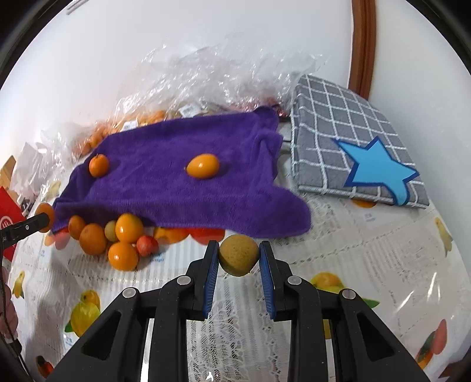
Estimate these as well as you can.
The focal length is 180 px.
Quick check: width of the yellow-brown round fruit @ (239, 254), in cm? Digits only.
2.4
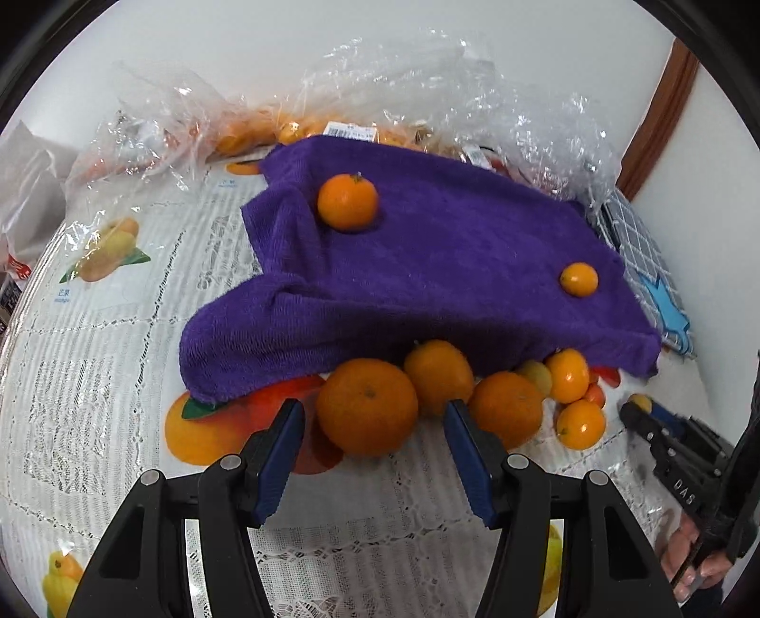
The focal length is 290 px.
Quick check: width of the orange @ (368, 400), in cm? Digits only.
4.0
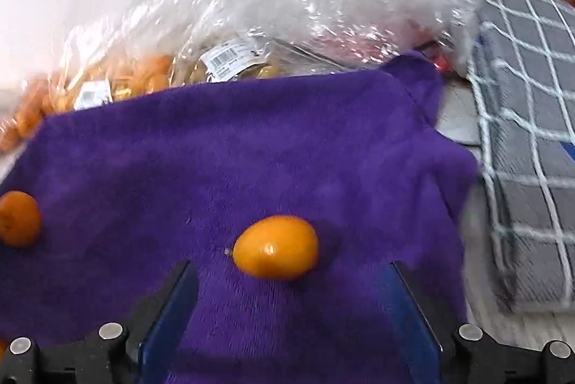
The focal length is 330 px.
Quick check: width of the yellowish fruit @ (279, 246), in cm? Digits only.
4.2
